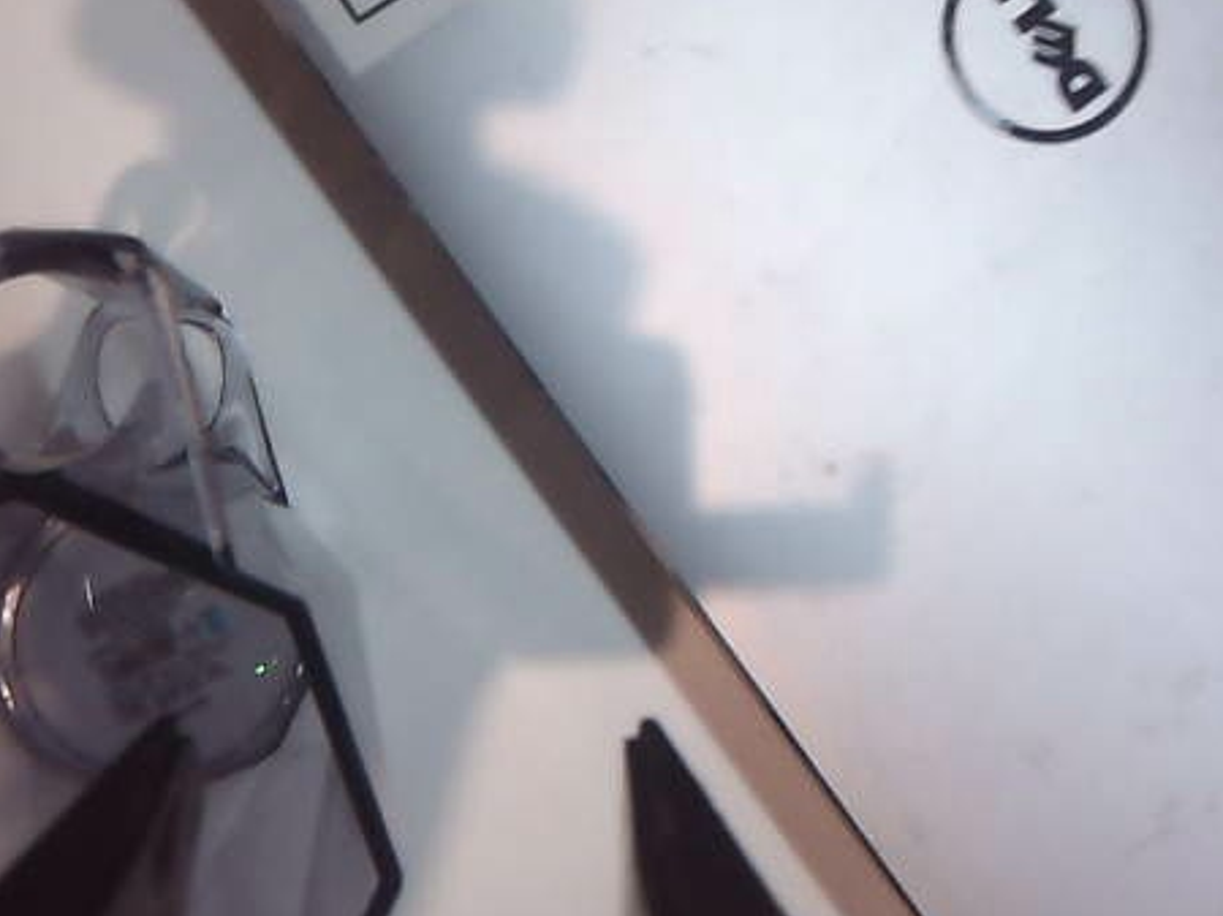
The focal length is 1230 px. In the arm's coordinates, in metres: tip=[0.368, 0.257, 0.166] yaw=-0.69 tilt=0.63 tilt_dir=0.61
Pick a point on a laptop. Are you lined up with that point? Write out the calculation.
Laptop: at (949, 265)
Where the gripper would land if it went straight down: (357, 520)
Error right in the picture ≈ 0.105 m
Error up in the picture ≈ 0.049 m
Picture right, in the arm's axes = (cos(yaw), sin(yaw)) = (cos(-0.69), sin(-0.69)) = (0.771, -0.637)
Picture up, in the arm's axes = (-sin(yaw), cos(yaw)) = (0.637, 0.771)
Move = error right × picture right + error up × picture up = 0.105 × (0.771, -0.637) + 0.049 × (0.637, 0.771) = (0.112, -0.029) m
New position = tip + move = (0.368, 0.257) + (0.112, -0.029) = (0.480, 0.228) m
Length of the move = √(0.112² + (-0.029)²) = 0.116 m
Lined up (within 0.02 m)? 0.116 ≥ 0.02, so no
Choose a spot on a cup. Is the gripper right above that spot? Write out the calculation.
Cup: at (25, 699)
Where the gripper would land if it went straight down: (357, 520)
Error right in the picture ≈ -0.058 m
Error up in the picture ≈ -0.032 m
Picture right, in the arm's axes = (cos(yaw), sin(yaw)) = (cos(-0.69), sin(-0.69)) = (0.771, -0.637)
Picture up, in the arm's axes = (-sin(yaw), cos(yaw)) = (0.637, 0.771)
Move = error right × picture right + error up × picture up = -0.058 × (0.771, -0.637) + (-0.032) × (0.637, 0.771) = (-0.065, 0.012) m
New position = tip + move = (0.368, 0.257) + (-0.065, 0.012) = (0.303, 0.269) m
Length of the move = √((-0.065)² + 0.012²) = 0.066 m
Lined up (within 0.02 m)? 0.066 ≥ 0.02, so no
